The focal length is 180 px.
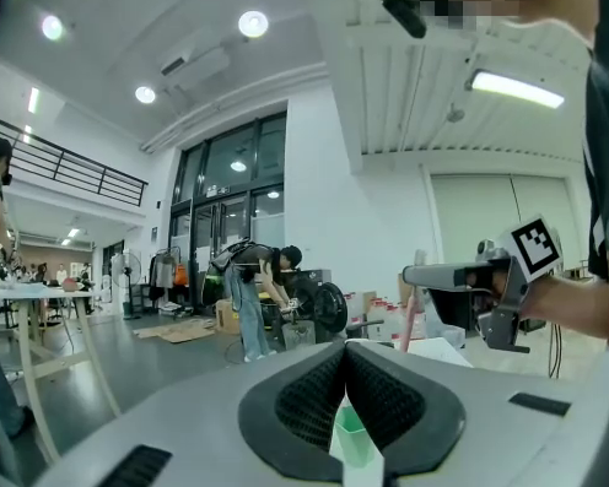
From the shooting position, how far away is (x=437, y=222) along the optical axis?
7.557 ft

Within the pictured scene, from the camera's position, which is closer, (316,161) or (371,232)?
(371,232)

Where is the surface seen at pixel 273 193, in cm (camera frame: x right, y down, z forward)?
(-63.6, -100.1, 369.1)

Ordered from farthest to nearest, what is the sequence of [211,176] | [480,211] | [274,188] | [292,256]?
[211,176], [274,188], [480,211], [292,256]

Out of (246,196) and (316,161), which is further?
(246,196)

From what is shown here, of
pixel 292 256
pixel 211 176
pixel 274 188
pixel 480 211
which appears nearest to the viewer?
pixel 292 256

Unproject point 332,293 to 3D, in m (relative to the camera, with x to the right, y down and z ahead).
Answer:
(0.238, 0.450, 1.597)

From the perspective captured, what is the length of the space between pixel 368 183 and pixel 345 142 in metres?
0.835

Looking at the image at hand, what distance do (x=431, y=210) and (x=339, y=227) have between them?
4.750 feet

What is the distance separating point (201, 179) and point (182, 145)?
143.2 cm

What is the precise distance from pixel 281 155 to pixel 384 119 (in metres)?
2.350

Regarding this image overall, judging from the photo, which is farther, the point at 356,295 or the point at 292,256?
the point at 356,295

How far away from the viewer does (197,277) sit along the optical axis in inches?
157.20

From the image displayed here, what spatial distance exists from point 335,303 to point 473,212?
2704mm

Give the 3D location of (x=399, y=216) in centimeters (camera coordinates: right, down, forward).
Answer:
(140.5, -42.3, 251.8)

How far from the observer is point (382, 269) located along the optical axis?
2.496m

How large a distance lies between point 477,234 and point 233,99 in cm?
558.9

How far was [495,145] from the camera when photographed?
73.14 inches

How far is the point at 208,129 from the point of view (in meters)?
4.191

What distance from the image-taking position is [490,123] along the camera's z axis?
4.923 ft

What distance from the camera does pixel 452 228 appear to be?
2.288 m

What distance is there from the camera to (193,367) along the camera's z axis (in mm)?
1488

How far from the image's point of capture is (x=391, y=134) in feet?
7.263
